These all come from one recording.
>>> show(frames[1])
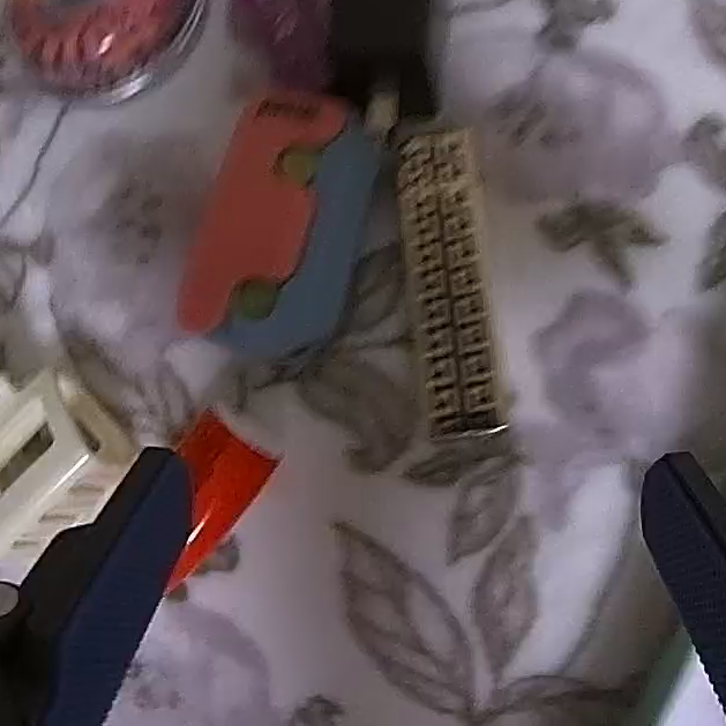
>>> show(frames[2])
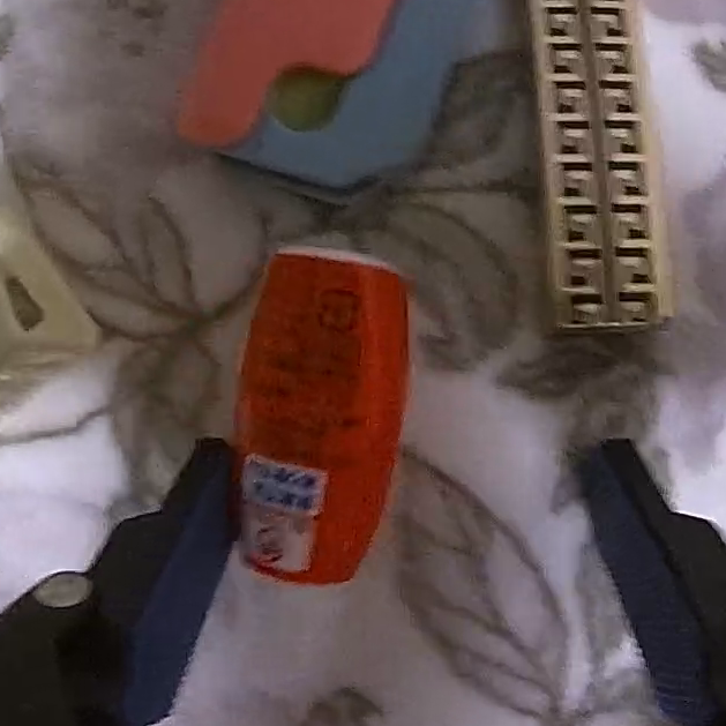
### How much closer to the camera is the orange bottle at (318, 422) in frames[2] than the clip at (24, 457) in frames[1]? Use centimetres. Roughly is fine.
6

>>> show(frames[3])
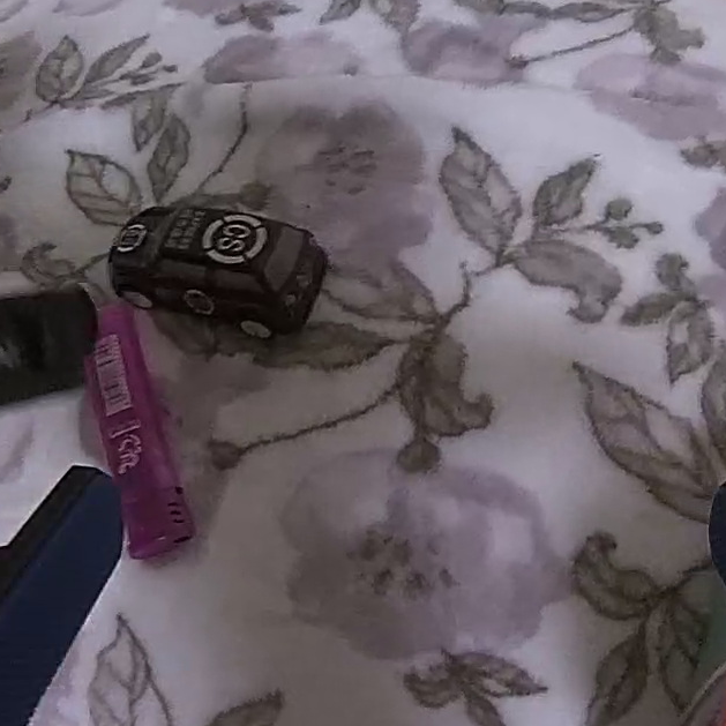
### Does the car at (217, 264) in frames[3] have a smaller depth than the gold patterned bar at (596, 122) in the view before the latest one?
No

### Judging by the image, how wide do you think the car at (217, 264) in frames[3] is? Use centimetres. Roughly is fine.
4

